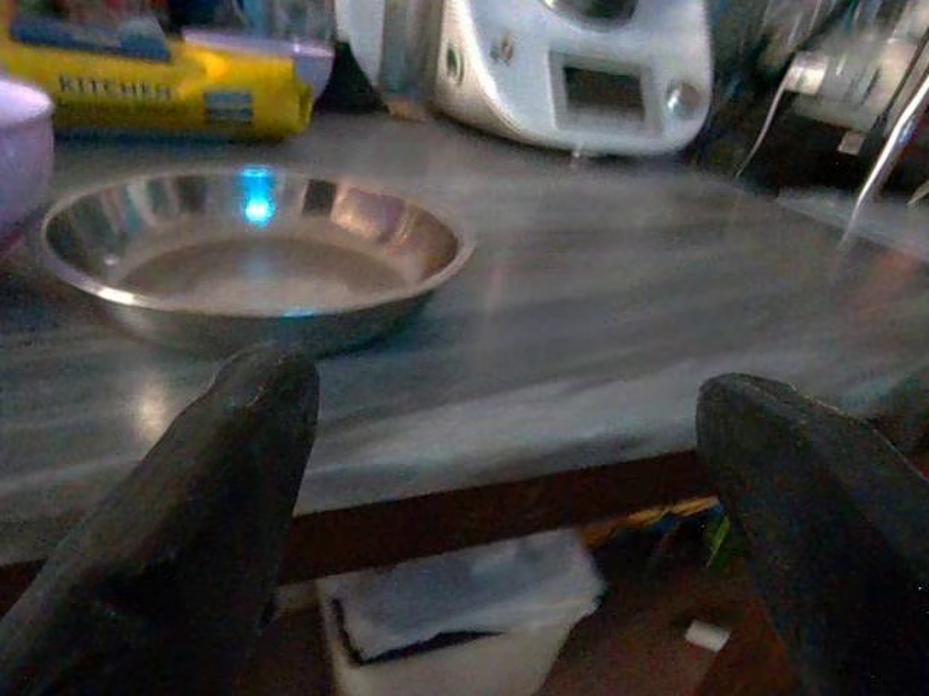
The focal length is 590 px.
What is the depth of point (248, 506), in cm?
7.0
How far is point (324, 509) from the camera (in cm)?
17.4
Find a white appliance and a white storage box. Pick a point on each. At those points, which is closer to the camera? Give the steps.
White appliance: at (582, 76), depth ~ 58.8 cm
White storage box: at (520, 593), depth ~ 67.7 cm
Depths: 58.8 < 67.7
Answer: white appliance
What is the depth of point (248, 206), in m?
0.281
